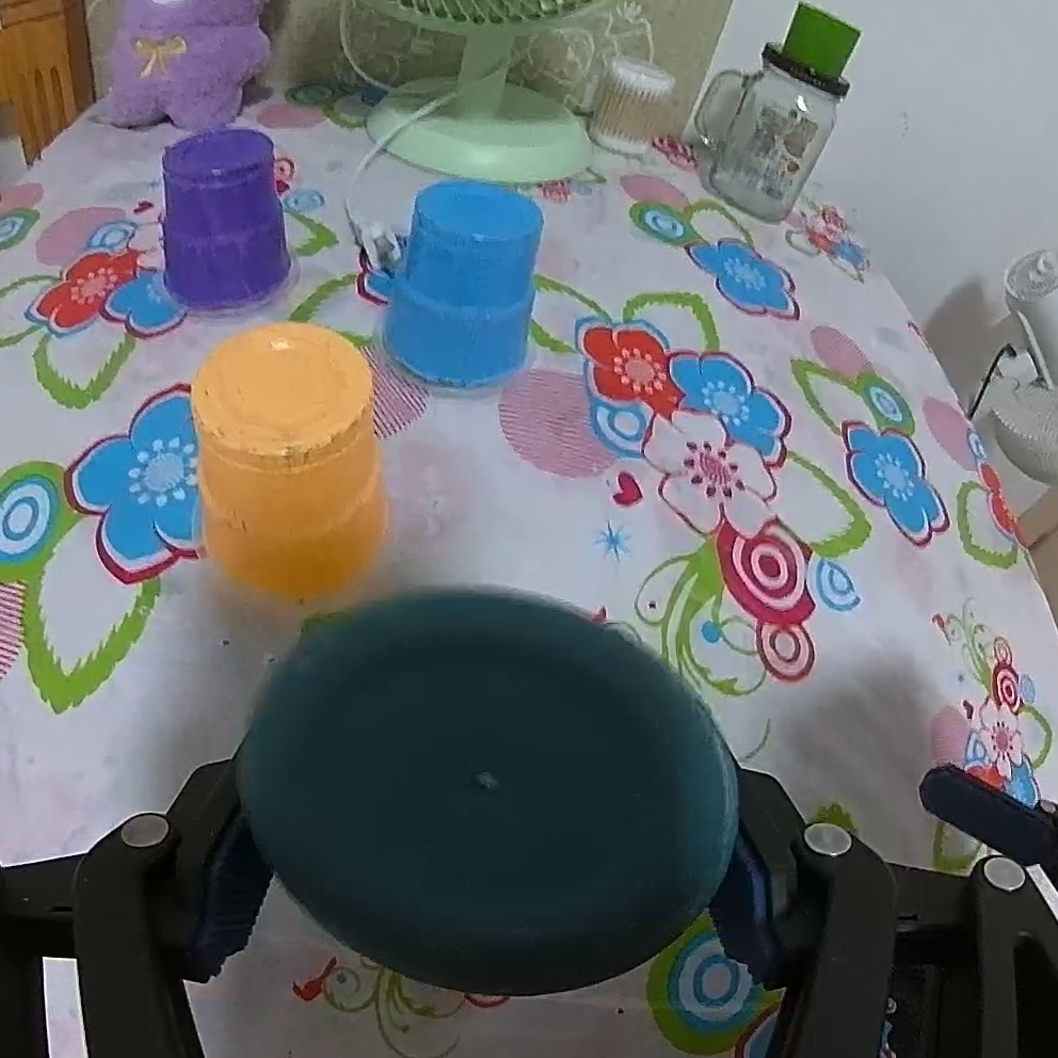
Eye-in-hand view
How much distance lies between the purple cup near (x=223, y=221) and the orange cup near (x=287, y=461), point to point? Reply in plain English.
Going straight from the purple cup near (x=223, y=221) to the orange cup near (x=287, y=461) covers 0.164 m.
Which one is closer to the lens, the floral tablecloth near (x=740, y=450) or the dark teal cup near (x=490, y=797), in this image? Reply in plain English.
Of the dark teal cup near (x=490, y=797) and the floral tablecloth, the one nearer the lens is the dark teal cup.
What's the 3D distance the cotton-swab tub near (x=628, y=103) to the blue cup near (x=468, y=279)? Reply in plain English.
The direct distance between the cotton-swab tub and the blue cup near (x=468, y=279) works out to 0.333 m.
